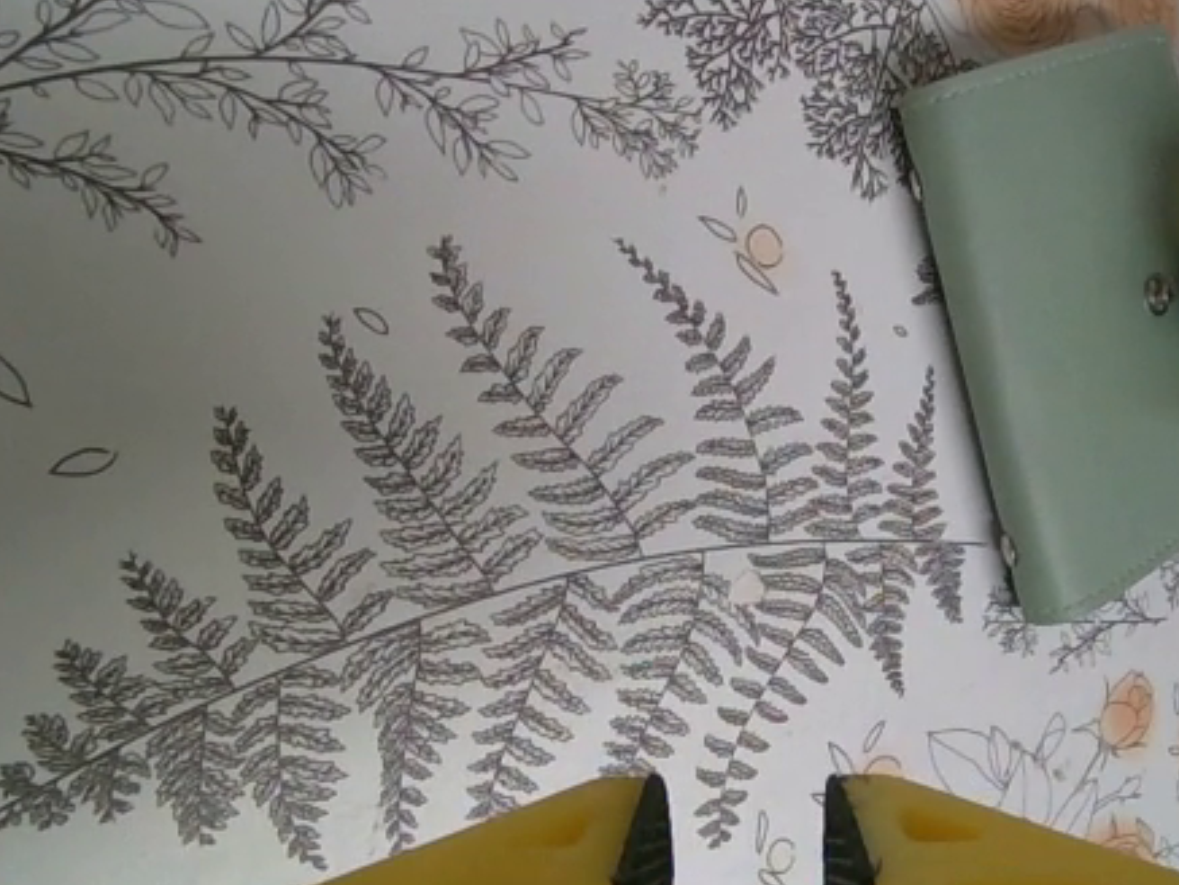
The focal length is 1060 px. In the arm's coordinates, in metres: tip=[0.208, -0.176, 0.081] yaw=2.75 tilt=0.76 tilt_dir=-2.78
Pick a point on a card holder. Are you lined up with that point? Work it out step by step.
Card holder: at (1083, 317)
Going straight down, the gripper lands at: (468, 695)
Offset right in the picture ≈ 0.115 m
Offset up in the picture ≈ 0.060 m
Picture right, in the arm's axes = (cos(yaw), sin(yaw)) = (cos(2.75), sin(2.75)) = (-0.924, 0.382)
Picture up, in the arm's axes = (-sin(yaw), cos(yaw)) = (-0.382, -0.924)
Move = offset right * picture right + offset up * picture up = 0.115 * (-0.924, 0.382) + 0.060 * (-0.382, -0.924) = (-0.129, -0.012) m
Target = tip + move = (0.208, -0.176) + (-0.129, -0.012) = (0.079, -0.188) m
Length of the move = sqrt((-0.129)^2 + (-0.012)^2) = 0.130 m
Lined up (within 0.02 m)? 0.130 >= 0.02, so no
